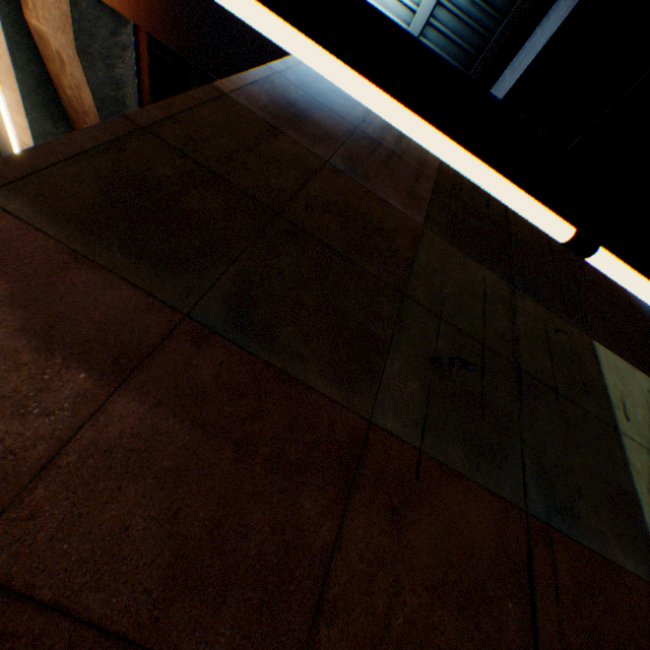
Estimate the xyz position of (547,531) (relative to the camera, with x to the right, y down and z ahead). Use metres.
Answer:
(1.76, 1.63, 2.57)

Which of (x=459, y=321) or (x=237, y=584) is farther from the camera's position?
(x=459, y=321)

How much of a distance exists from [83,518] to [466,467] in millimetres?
2488

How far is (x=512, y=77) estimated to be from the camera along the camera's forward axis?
21.3 feet

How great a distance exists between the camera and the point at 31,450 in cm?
156

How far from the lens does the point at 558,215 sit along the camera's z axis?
1.52 metres

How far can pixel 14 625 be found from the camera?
4.16 ft

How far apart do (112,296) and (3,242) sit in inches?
27.2

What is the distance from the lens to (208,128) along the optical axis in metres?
3.53

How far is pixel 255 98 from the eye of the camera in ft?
14.2

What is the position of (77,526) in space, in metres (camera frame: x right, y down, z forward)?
(-1.13, 0.92, 1.48)

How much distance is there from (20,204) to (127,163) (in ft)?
2.96

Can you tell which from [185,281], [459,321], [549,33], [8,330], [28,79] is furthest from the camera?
[28,79]

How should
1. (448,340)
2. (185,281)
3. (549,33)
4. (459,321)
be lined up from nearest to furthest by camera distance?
1. (185,281)
2. (448,340)
3. (459,321)
4. (549,33)

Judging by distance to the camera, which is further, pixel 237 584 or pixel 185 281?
pixel 185 281

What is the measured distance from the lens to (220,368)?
2162 mm

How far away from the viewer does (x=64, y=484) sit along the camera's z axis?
5.05 feet

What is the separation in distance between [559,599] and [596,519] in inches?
37.6

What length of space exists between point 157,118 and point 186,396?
2.94 meters

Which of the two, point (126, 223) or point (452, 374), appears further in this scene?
point (452, 374)

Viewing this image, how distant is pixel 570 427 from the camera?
134 inches

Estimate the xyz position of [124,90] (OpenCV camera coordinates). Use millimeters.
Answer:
(-6408, -7479, 10383)

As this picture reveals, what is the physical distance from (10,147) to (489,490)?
16.0 metres
